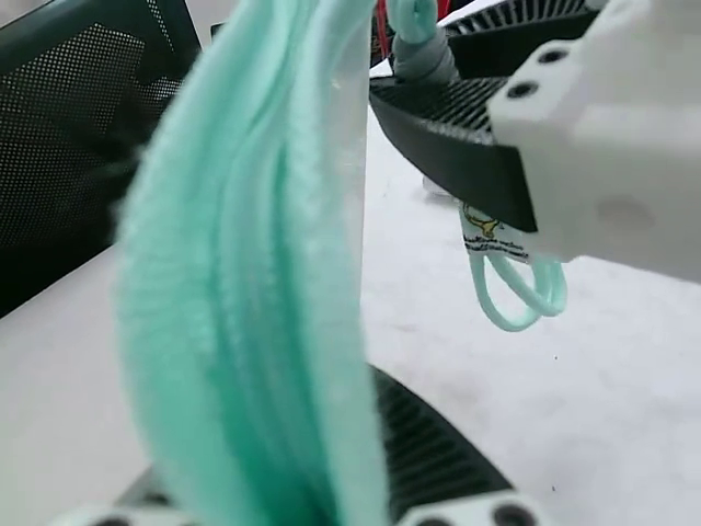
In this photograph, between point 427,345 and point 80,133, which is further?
point 80,133

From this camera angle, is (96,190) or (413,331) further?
(96,190)

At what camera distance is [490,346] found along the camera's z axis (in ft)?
0.81

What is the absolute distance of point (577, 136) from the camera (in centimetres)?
7.8

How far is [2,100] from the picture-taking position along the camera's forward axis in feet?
1.47

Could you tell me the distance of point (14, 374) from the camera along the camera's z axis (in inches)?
13.78

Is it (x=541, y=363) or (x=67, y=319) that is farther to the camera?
(x=67, y=319)

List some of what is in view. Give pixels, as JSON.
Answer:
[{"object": "fabric", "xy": [253, 274]}]

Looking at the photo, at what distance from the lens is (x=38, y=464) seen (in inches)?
11.53

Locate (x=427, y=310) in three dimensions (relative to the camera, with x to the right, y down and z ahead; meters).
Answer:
(0.042, 0.025, 0.272)

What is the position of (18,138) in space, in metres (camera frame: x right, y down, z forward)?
(-0.319, -0.122, 0.474)

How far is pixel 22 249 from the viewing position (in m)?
0.54

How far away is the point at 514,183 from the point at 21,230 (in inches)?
22.87

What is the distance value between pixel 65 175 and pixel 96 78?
109mm

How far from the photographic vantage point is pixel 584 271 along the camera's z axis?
0.847 ft

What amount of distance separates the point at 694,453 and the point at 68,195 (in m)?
0.59

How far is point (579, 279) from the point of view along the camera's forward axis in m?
0.26
